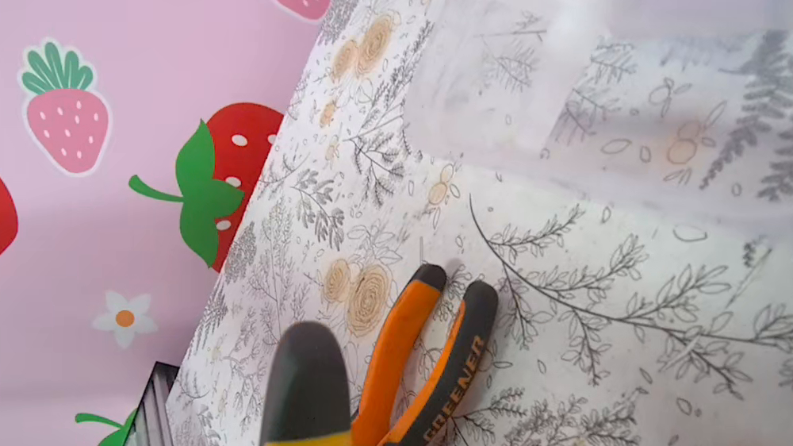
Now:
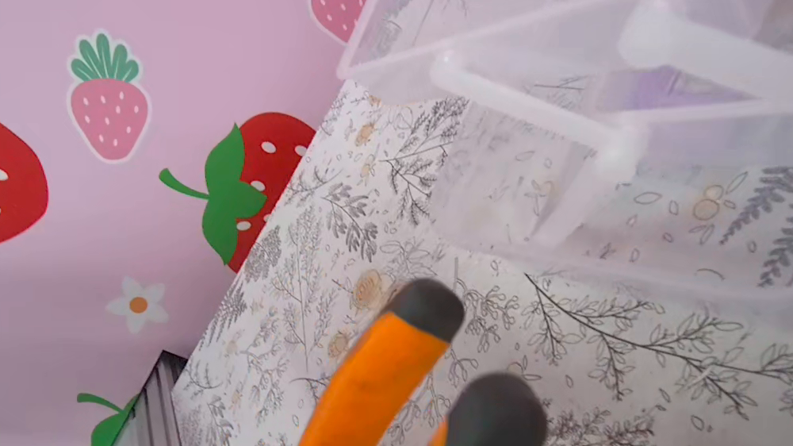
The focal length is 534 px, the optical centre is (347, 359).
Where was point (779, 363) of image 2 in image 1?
[775, 328]
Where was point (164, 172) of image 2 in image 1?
[133, 179]
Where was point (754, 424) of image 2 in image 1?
[750, 404]
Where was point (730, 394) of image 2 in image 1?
[720, 369]
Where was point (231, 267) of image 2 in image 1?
[214, 269]
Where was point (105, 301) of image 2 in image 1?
[90, 318]
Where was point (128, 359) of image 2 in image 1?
[122, 371]
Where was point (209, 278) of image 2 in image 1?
[193, 283]
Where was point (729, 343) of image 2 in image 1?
[716, 308]
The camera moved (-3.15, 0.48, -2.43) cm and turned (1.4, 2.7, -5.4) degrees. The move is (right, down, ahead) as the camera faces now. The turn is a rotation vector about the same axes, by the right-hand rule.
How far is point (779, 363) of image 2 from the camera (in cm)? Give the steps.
Match in image 1: (775, 328)
Lens distortion: small
With the camera's turn undone = (775, 328) rotated by (-1.4, -2.7, 5.4) degrees = (735, 380)
Disparity in x = 735 − 779 = -44 px
Pixels from centre = 735 − 347 = 388 px
Depth = (focal length × move right − pixels from centre × move ahead) / disparity = (534 × (-3.15) − 388 × (-2.43)) / (-44) = (-1682.1 − (-942.84)) / (-44) = -739.26 / (-44) = 16.8 cm
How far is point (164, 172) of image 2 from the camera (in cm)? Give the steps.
Match in image 1: (133, 179)
Lens distortion: small, but non-square pixels can throw off triangulation
Estimated depth ≈ 52.8 cm
